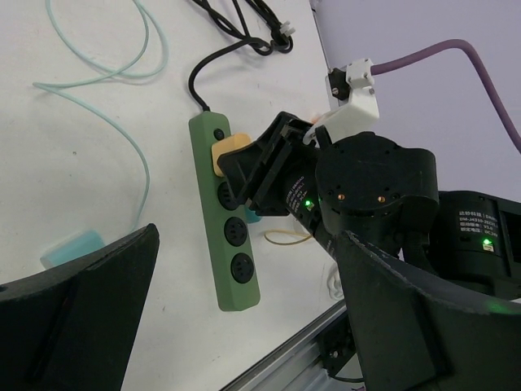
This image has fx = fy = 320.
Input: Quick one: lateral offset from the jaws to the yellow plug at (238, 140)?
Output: That's 21 mm to the left.
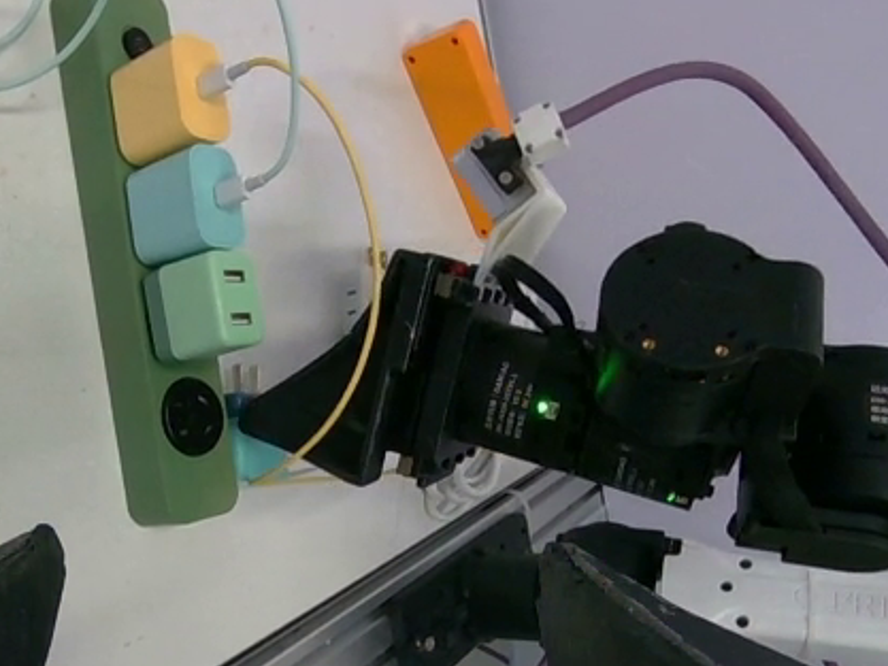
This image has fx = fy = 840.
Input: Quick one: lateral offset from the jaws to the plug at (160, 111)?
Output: That's 67 mm to the left.
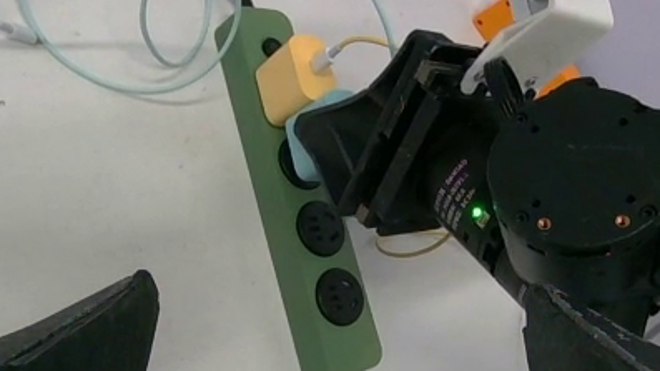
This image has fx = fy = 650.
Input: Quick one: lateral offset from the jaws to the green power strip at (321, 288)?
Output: That's 23 mm to the left.
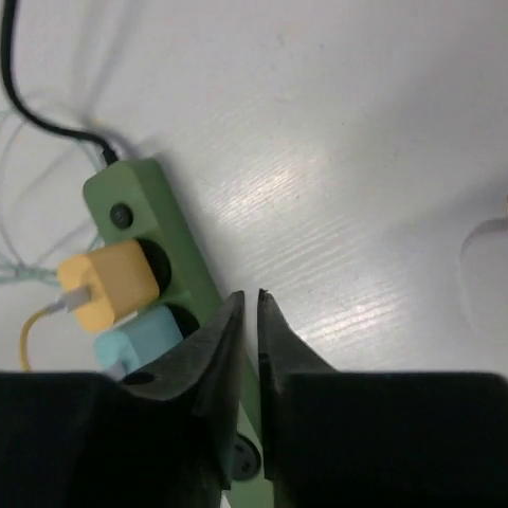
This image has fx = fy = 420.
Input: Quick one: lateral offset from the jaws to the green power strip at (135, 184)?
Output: That's 72 mm to the left.
